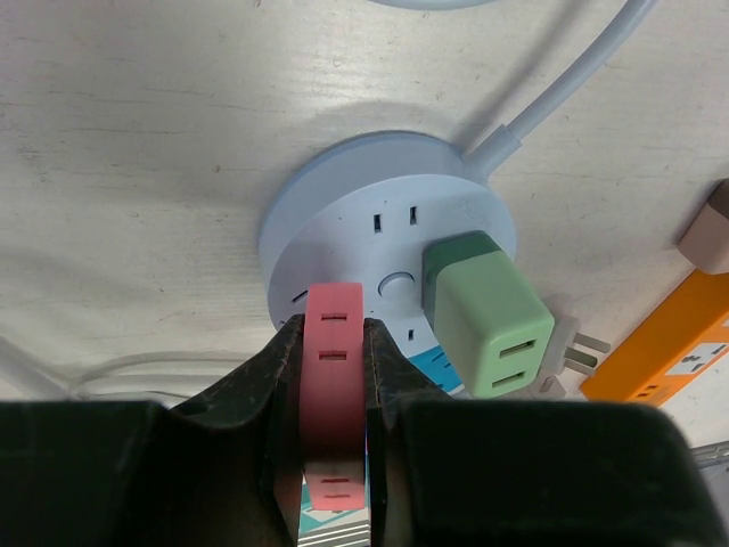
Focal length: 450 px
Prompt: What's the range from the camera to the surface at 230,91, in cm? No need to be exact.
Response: 14

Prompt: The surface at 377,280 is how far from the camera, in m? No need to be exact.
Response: 0.17

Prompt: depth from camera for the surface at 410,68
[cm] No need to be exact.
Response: 15

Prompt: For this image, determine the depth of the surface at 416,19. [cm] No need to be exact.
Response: 14

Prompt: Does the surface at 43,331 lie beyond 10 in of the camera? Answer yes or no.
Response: no

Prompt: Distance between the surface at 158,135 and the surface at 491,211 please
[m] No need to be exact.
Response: 0.12

